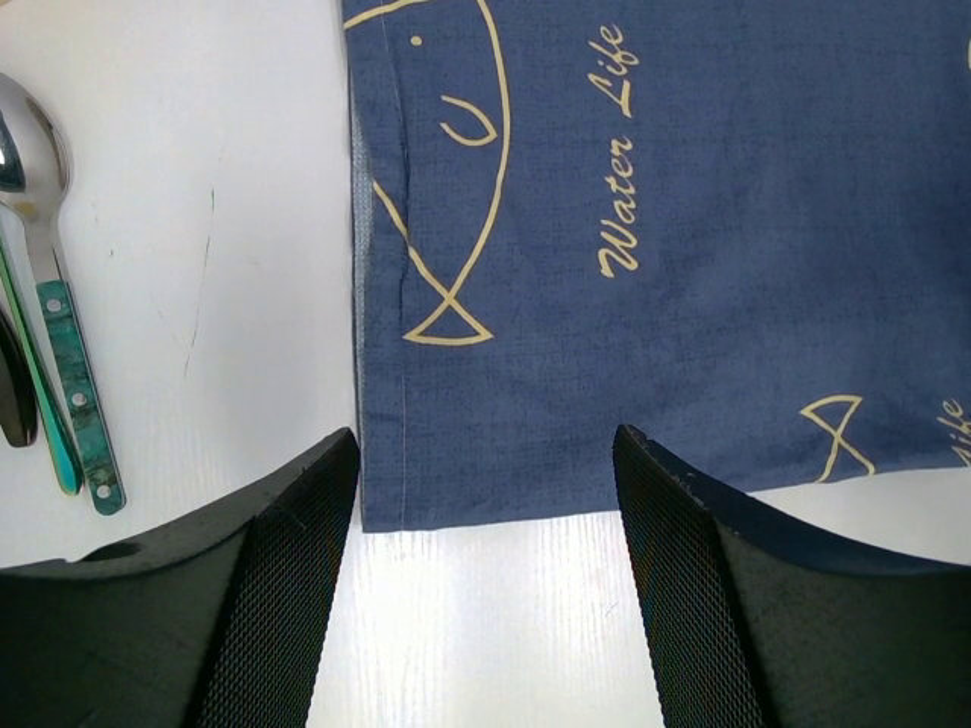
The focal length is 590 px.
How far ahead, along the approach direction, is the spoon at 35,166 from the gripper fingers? about 6.7in
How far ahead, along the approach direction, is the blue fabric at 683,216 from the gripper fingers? about 8.9in
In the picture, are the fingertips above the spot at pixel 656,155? no
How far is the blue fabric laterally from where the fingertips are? right by 4.8in
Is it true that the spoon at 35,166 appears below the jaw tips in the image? no
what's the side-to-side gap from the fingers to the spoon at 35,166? left by 8.4in
